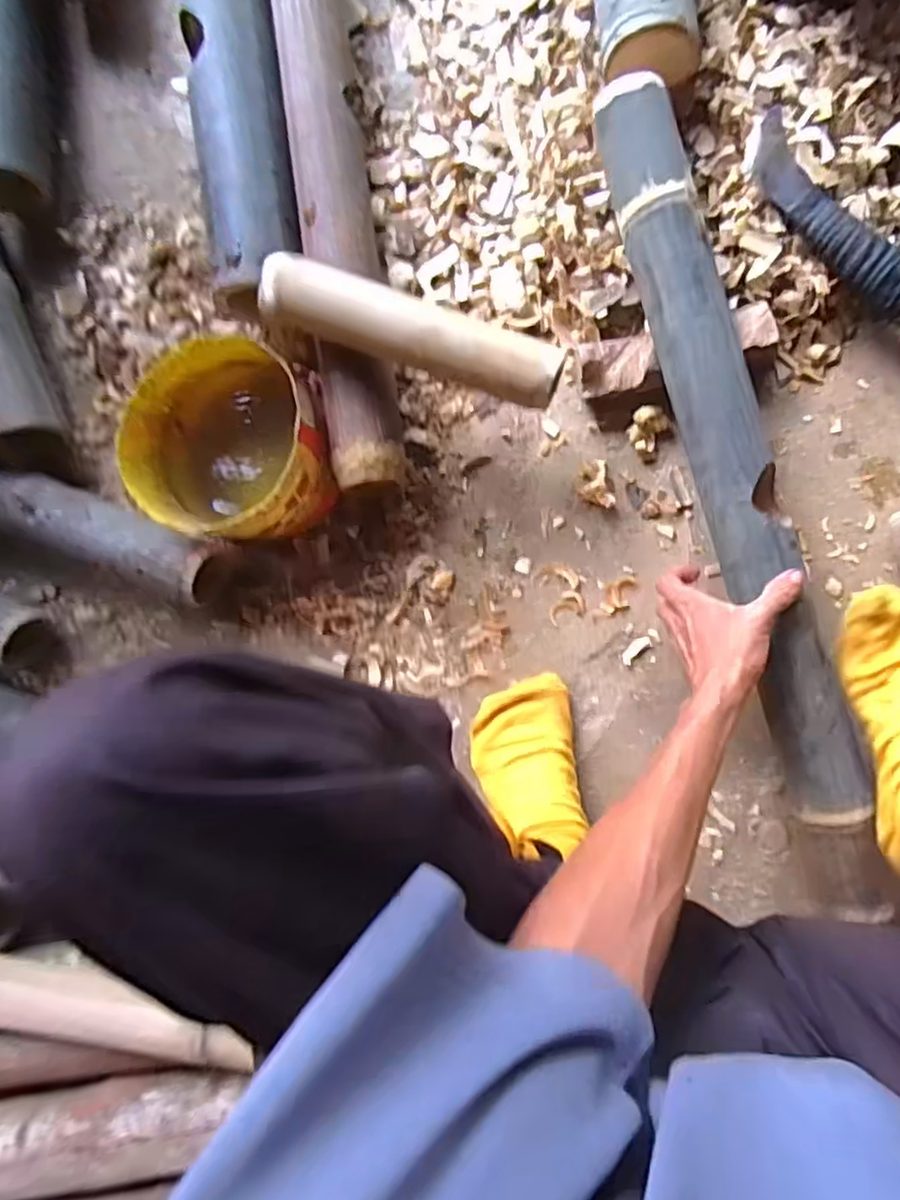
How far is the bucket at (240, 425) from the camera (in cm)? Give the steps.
Edges: (115, 437), (325, 437)
Physical size ≈ 18.2 cm
Size in pixels = 325 − 115 = 210 px
Focal length ≈ 660 px
Distance = focal length × physical size / size in pixels = 660 × 18.2 / 210 = 57.2 cm
